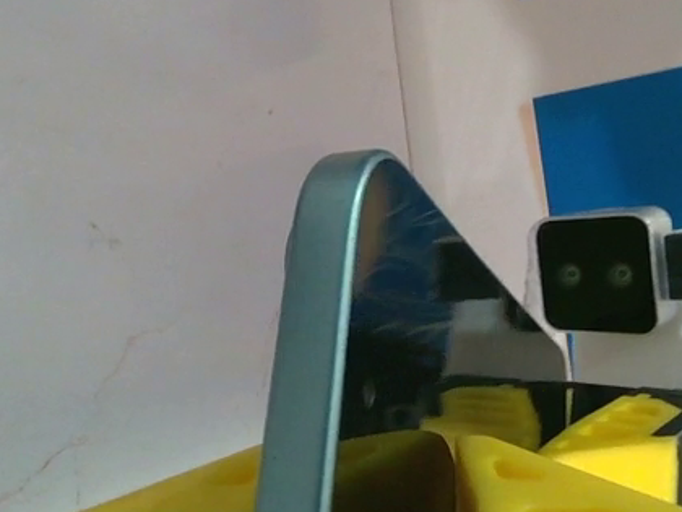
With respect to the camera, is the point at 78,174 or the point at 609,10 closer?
the point at 78,174

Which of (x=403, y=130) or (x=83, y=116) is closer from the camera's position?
(x=83, y=116)

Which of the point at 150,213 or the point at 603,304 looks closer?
the point at 603,304

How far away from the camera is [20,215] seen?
234 mm

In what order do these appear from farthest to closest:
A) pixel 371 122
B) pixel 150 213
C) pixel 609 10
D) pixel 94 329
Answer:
pixel 609 10 > pixel 371 122 > pixel 150 213 > pixel 94 329

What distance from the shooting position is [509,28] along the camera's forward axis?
0.668 meters

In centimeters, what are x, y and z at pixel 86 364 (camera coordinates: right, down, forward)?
(-9.9, 4.2, 25.2)

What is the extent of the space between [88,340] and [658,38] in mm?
597

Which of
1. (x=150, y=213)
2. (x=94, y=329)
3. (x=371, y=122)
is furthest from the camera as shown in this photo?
(x=371, y=122)

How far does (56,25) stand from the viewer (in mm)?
259

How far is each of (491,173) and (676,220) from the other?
18.6cm

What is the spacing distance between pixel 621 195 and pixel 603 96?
10.2cm

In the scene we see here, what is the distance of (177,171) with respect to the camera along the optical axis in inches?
12.52

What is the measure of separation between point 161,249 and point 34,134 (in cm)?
7.8

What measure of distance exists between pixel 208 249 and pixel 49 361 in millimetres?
111

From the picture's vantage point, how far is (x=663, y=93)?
0.607m

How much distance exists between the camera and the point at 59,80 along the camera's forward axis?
0.257 m

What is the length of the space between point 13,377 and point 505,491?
0.200 metres

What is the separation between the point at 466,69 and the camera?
0.685 metres

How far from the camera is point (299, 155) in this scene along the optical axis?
438 millimetres

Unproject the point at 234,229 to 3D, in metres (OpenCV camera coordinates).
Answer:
(-0.059, -0.015, 0.355)

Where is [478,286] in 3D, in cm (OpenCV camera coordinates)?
(2.6, 0.6, 12.3)

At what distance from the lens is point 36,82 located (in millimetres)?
247
